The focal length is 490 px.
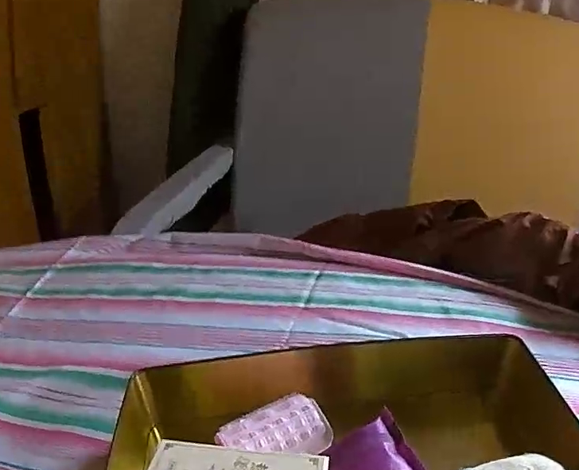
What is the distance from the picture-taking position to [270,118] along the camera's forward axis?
103.4 centimetres

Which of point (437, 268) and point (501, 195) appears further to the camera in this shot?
point (501, 195)

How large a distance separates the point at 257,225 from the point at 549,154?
64.0cm

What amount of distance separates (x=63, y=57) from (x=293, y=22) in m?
0.61

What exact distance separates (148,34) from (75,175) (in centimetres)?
43.9

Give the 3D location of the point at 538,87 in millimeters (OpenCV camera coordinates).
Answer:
(481, -335, 886)

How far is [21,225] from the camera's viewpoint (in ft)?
3.47

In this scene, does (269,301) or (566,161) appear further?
(566,161)

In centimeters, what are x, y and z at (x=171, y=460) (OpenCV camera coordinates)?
(-6.7, 11.6, 23.7)

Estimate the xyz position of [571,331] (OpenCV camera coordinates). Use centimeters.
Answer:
(27.3, 8.2, 41.3)

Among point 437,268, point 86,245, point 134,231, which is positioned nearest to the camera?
point 437,268

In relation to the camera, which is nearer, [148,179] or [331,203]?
[331,203]

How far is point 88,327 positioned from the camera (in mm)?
455

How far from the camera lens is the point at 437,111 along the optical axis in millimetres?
943

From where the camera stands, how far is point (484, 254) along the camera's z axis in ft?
1.66

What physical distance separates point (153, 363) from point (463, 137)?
77.1 cm

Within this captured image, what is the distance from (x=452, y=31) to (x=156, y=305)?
80.4 centimetres

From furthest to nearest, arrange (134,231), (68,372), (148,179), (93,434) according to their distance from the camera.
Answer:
1. (148,179)
2. (134,231)
3. (68,372)
4. (93,434)

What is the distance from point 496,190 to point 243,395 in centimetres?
78.8

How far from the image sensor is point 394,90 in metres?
0.96

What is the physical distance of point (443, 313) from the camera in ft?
1.44

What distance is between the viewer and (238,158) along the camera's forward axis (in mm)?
1070

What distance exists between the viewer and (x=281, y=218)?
107.1cm
